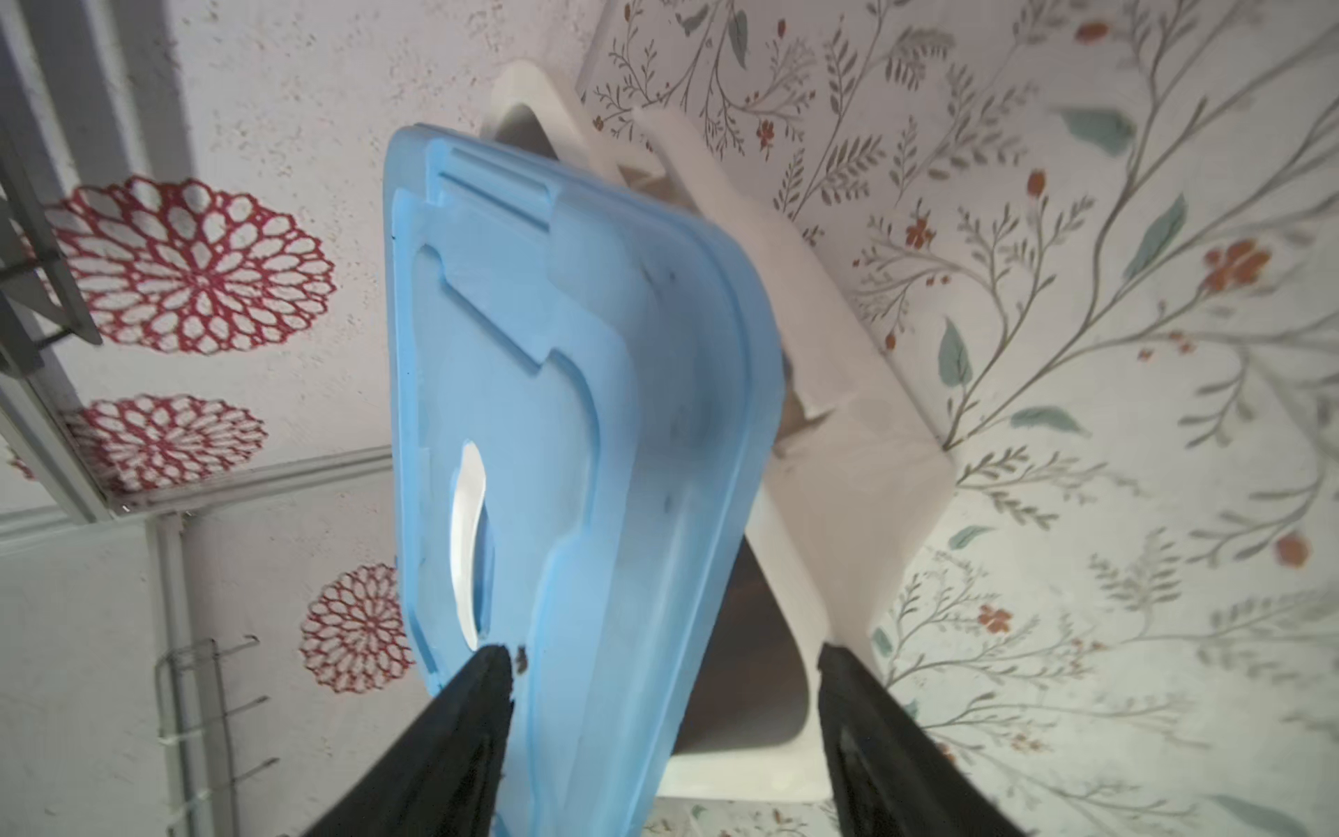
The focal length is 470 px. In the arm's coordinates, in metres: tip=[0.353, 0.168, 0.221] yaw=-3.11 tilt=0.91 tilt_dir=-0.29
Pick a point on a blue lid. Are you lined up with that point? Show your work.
Blue lid: at (588, 385)
Spot straight below the gripper: (991, 457)
Error right in the image ≈ -0.045 m
Error up in the image ≈ 0.048 m
Image right, in the arm's axes = (cos(yaw), sin(yaw)) = (cos(-3.11), sin(-3.11)) = (-1.000, -0.032)
Image up, in the arm's axes = (-sin(yaw), cos(yaw)) = (0.032, -1.000)
Move = error right × image right + error up × image up = -0.045 × (-1.000, -0.032) + 0.048 × (0.032, -1.000) = (0.047, -0.047) m
Target = tip + move = (0.353, 0.168) + (0.047, -0.047) = (0.400, 0.121) m
Length of the move = √(0.047² + (-0.047)²) = 0.066 m
Lined up (within 0.02 m)? 0.066 ≥ 0.02, so no
